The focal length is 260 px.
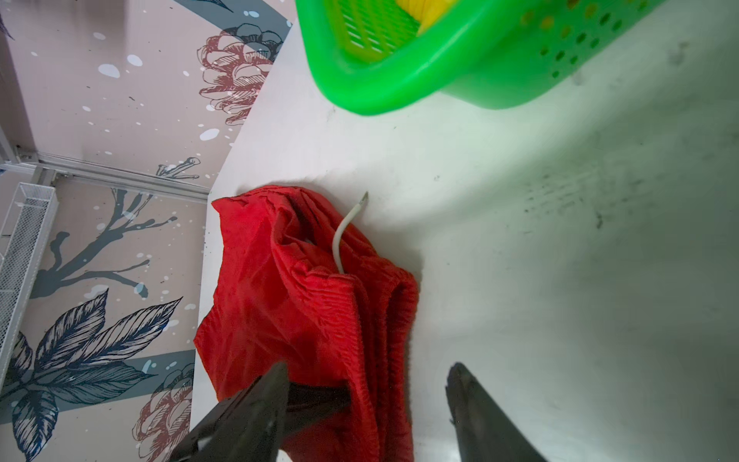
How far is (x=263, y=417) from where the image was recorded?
2.88 inches

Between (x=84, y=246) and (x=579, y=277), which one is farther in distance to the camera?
(x=84, y=246)

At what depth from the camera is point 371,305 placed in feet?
0.542

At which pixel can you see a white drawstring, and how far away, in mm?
(336, 241), 199 mm

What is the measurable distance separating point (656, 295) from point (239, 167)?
0.642 metres

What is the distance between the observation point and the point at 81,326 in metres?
0.624

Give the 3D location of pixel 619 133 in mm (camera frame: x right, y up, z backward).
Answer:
(105, 37, -108)

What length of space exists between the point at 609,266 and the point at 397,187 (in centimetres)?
13.0

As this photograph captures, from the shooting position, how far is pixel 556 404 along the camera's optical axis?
0.113 meters

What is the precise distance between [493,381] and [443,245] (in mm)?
73

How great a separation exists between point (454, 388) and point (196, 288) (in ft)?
2.991

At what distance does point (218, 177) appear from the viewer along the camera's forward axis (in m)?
0.762

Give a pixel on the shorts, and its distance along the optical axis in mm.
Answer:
(299, 288), 171 mm

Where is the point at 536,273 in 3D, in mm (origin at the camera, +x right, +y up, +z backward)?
(81, -21, -124)

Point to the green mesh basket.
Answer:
[399, 91]

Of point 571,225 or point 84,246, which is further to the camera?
point 84,246

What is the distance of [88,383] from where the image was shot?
1.970ft

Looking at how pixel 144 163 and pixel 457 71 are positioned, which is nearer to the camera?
pixel 457 71

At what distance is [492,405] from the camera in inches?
2.83

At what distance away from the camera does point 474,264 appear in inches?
5.82
